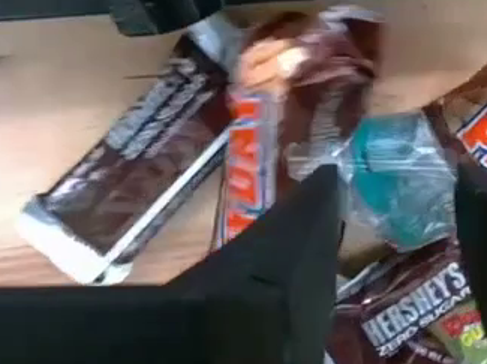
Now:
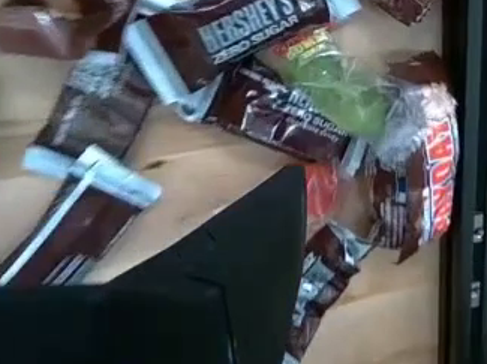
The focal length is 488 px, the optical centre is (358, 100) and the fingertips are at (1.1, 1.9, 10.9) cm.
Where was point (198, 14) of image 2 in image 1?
[363, 308]
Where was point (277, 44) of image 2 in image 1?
[449, 320]
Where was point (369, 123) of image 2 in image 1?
out of view
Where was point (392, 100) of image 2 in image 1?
out of view
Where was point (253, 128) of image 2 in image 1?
out of view
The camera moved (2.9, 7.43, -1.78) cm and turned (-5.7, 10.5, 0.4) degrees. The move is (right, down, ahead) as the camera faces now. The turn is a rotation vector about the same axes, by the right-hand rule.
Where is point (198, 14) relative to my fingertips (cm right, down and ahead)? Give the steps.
Same point in image 1: (363, 308)
Lens distortion: small
With the camera's turn undone = (363, 308) rotated by (5.7, -10.5, -0.4) degrees = (275, 255)
Parallax in y = 255 - 14 = 241 px
Pixels from centre = 255 - 100 = 155 px
Depth = (focal length · move down - pixels from centre · move ahead) / parallax = (488 · 7.43 - 155 · (-1.78)) / 241 = (3625.84 - (-275.9)) / 241 = 3901.74 / 241 = 16.2 cm
Right of the camera = (x - centre x) · depth / focal length = (198 - 358) · 16.2 / 488 = -5.3 cm
Down from the camera = (y - centre y) · depth / focal length = (14 - 100) · 16.2 / 488 = -2.9 cm
From the fingertips = (right, down, depth) - fingertips = (-5.3, -2.9, 16.2) - (1.1, 1.9, 10.9) = (-6.4, -4.8, 5.3) cm
Between the fingers? no
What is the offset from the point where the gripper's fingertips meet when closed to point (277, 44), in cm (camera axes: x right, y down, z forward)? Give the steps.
Same point in image 1: (449, 320)
Lens distortion: small
With the camera's turn undone = (449, 320) rotated by (5.7, -10.5, -0.4) degrees = (358, 260)
Parallax in y = 260 - 44 = 216 px
Pixels from centre = 260 - 100 = 160 px
Depth = (focal length · move down - pixels from centre · move ahead) / parallax = (488 · 7.43 - 160 · (-1.78)) / 216 = (3625.84 - (-284.8)) / 216 = 3910.64 / 216 = 18.1 cm
Right of the camera = (x - centre x) · depth / focal length = (277 - 358) · 18.1 / 488 = -3.0 cm
Down from the camera = (y - centre y) · depth / focal length = (44 - 100) · 18.1 / 488 = -2.1 cm
From the fingertips = (right, down, depth) - fingertips = (-3.0, -2.1, 18.1) - (1.1, 1.9, 10.9) = (-4.1, -4.0, 7.2) cm
Between the fingers? no
